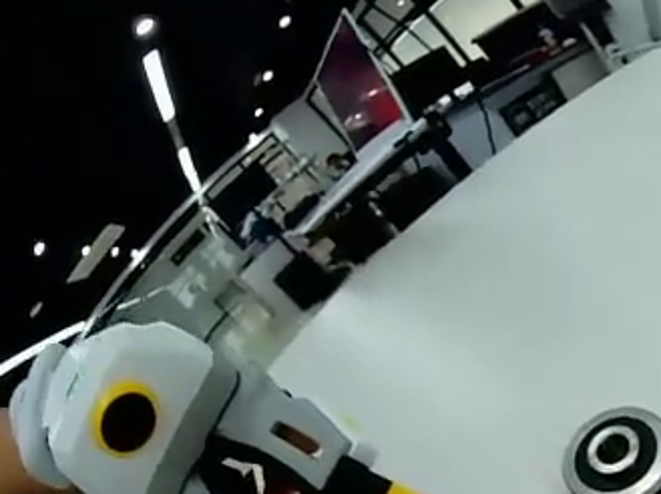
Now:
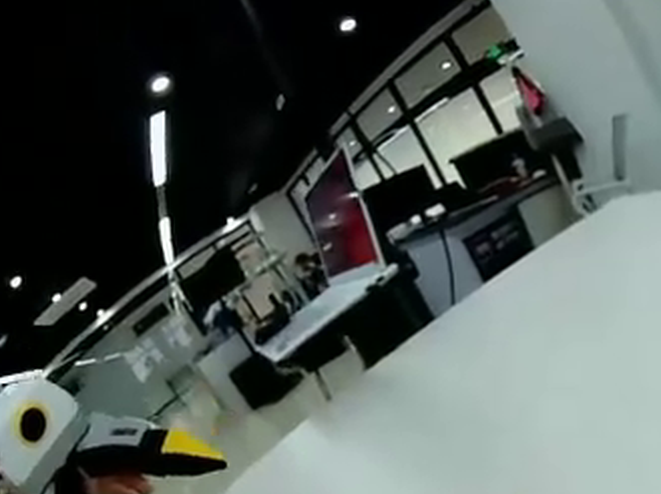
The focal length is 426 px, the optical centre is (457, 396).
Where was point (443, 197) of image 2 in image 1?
[470, 75]
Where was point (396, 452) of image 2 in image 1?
[443, 297]
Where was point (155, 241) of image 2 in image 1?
[178, 173]
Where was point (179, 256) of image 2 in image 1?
[206, 181]
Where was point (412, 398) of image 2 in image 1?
[457, 243]
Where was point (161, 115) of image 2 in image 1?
[154, 54]
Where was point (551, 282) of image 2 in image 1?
[599, 117]
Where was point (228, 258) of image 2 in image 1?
[256, 171]
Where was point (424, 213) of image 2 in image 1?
[453, 93]
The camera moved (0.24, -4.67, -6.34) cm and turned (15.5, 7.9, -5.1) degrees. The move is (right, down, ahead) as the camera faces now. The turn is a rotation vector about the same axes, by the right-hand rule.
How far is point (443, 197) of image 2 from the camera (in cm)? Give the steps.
In image 1: (470, 75)
Lens distortion: too large to triangulate
Depth by eye ≈ 244.7 cm
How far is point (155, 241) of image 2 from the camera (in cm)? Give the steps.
In image 1: (178, 173)
Lens distortion: too large to triangulate
Depth by eye ≈ 383.8 cm
